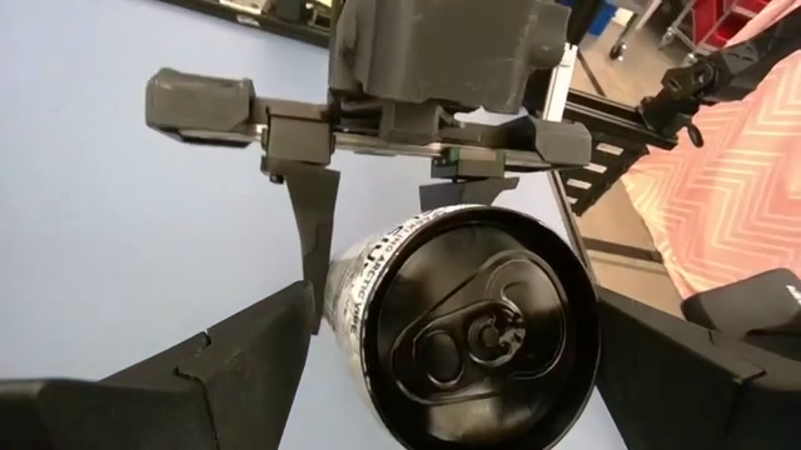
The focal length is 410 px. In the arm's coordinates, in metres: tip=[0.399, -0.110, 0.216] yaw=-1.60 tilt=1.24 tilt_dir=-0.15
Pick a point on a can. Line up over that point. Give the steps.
Can: pixel (463, 300)
Where the gripper would land: (441, 299)
Gap right in the image: about 0.001 m
Gap up in the image: about -0.008 m
Image right, in the arm's axes = (cos(yaw), sin(yaw)) = (cos(-1.60), sin(-1.60)) = (-0.029, -1.000)
Image up, in the arm's axes = (-sin(yaw), cos(yaw)) = (1.000, -0.029)
Move = gap right * image right + gap up * image up = 0.001 * (-0.029, -1.000) + (-0.008) * (1.000, -0.029) = (-0.008, -0.001) m
New position = tip + move = (0.399, -0.110) + (-0.008, -0.001) = (0.391, -0.111) m
Distance to move = sqrt((-0.008)^2 + (-0.001)^2) = 0.008 m
Lined up to begin with (within 0.02 m)? 0.008 < 0.02, so yes
